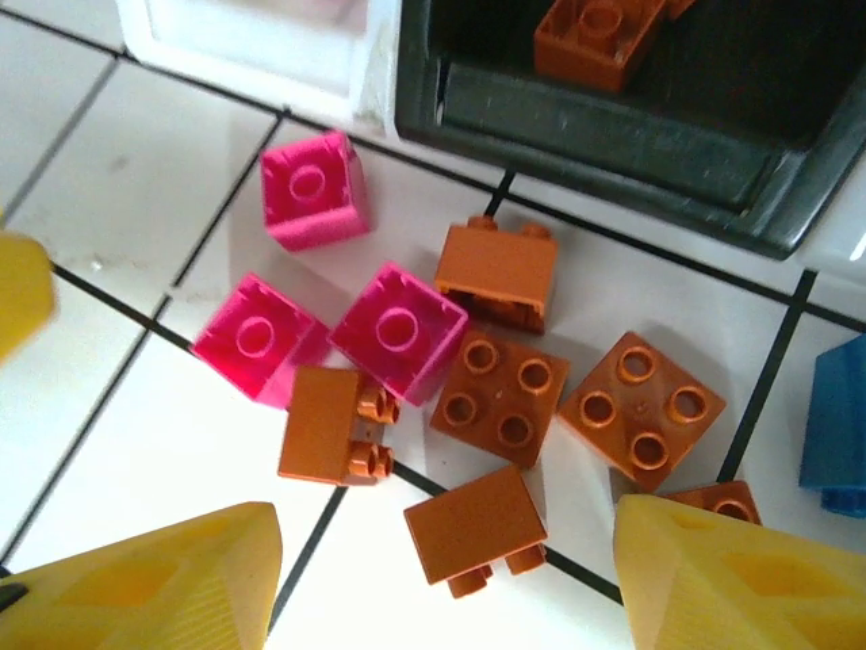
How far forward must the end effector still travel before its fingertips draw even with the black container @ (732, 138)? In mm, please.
71 mm
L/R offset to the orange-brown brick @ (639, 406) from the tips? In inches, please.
2.1 in to the right
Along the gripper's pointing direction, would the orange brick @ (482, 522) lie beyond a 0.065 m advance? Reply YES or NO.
NO
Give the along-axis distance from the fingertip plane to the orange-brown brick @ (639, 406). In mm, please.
51 mm
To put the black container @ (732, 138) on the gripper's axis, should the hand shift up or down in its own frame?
Up
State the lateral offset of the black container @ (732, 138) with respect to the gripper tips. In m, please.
0.072 m to the right
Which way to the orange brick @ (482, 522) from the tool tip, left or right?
Right
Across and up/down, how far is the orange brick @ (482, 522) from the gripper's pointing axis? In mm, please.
10 mm to the right, 28 mm down
